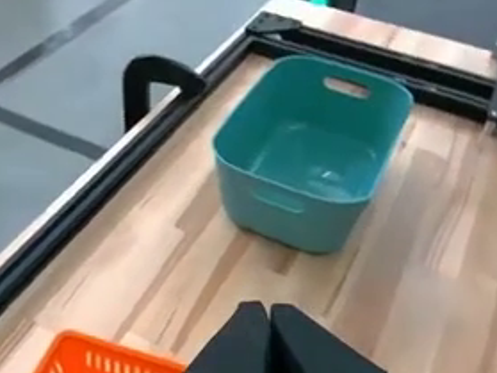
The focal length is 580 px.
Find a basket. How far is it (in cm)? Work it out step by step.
Position in the image: (307, 138)
Endpoints: (232, 115), (377, 181)
Size in the image = sqrt((377 - 232)^2 + (181 - 115)^2) = 159 px
Real size ≈ 16.0 cm
Depth = focal length * real size / size in the image = 580 * 16.0 / 159 = 58.4 cm
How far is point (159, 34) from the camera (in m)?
2.625
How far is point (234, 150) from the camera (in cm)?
55.2
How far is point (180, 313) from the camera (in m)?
0.476
